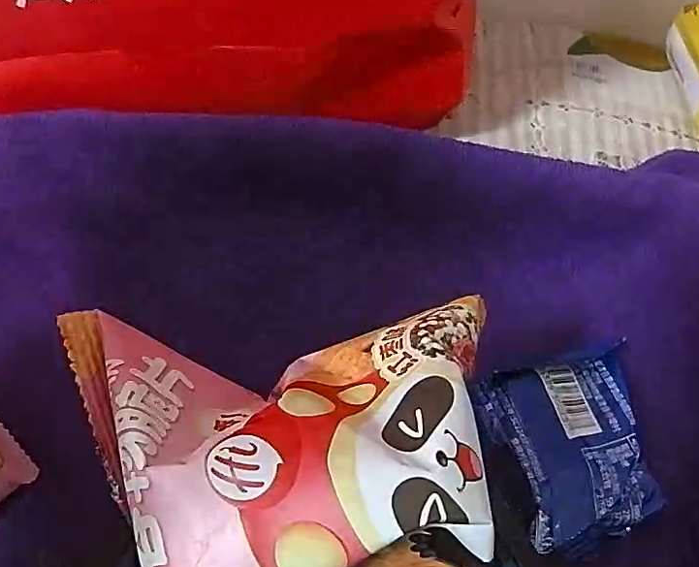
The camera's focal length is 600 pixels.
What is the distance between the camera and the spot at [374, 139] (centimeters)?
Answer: 18.4 centimeters
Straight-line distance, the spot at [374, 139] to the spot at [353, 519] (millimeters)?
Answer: 131 millimeters
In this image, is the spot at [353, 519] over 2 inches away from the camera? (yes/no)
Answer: yes
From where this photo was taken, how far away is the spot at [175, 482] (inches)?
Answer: 3.3 inches
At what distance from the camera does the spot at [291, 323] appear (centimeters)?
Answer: 18.5 centimeters
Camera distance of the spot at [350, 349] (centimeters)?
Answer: 11.1 centimeters
